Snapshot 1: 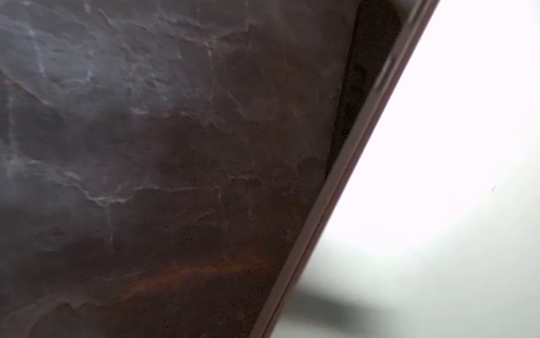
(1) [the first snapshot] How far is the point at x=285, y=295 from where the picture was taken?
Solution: 98 mm
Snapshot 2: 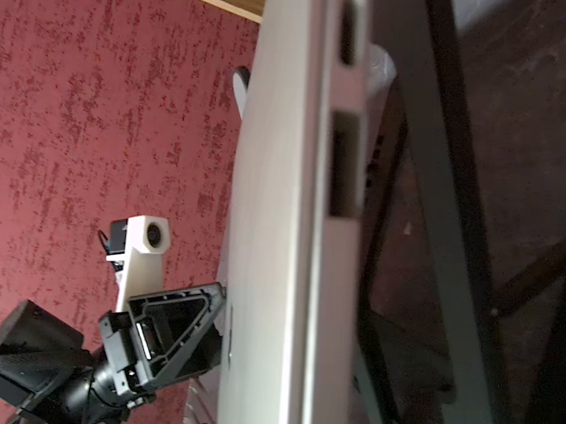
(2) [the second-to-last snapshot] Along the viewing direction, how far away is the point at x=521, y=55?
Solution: 90 mm
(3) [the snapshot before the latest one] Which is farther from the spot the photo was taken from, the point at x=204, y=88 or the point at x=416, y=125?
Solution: the point at x=204, y=88
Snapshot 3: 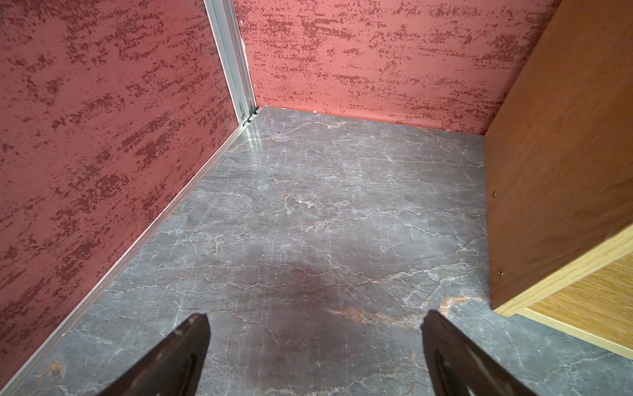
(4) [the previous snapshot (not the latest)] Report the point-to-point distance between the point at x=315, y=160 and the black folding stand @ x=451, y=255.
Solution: 88 mm
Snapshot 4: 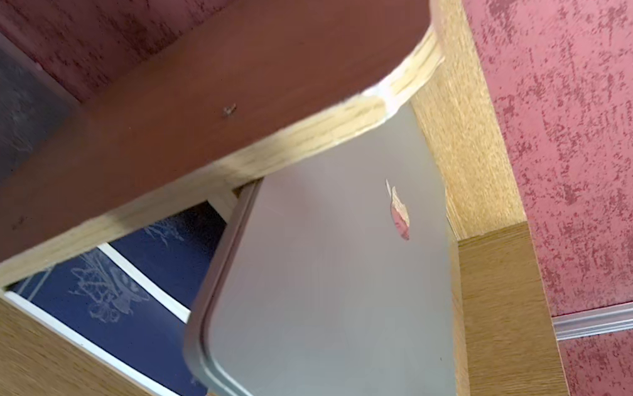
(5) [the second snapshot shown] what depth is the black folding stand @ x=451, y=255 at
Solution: 125 mm
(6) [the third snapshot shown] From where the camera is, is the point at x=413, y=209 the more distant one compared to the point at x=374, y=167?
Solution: no
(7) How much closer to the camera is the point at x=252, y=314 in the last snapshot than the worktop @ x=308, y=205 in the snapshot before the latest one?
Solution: 149 mm
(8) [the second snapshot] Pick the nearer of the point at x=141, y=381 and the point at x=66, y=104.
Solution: the point at x=141, y=381
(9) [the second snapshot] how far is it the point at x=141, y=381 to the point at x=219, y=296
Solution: 86 mm
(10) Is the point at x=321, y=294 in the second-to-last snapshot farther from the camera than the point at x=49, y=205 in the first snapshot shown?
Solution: yes
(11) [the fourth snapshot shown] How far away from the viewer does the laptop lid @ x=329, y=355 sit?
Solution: 147 mm
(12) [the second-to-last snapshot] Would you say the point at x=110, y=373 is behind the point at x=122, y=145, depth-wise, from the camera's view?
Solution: no
